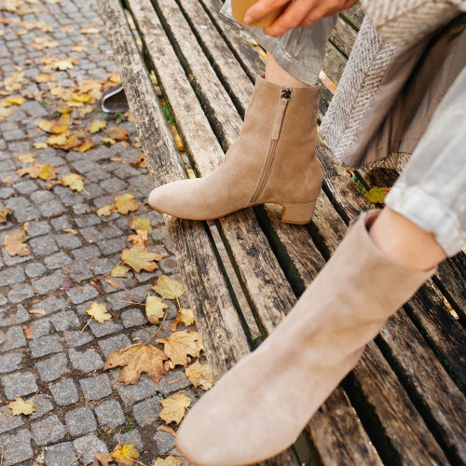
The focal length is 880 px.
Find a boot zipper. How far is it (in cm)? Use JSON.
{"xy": [273, 142], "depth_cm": 120.6}
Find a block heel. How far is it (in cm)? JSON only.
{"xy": [298, 212], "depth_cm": 125.5}
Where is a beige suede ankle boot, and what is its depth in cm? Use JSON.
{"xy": [259, 162], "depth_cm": 122.5}
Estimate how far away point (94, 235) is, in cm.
177.2
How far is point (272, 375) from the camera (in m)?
0.99
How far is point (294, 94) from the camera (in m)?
1.17
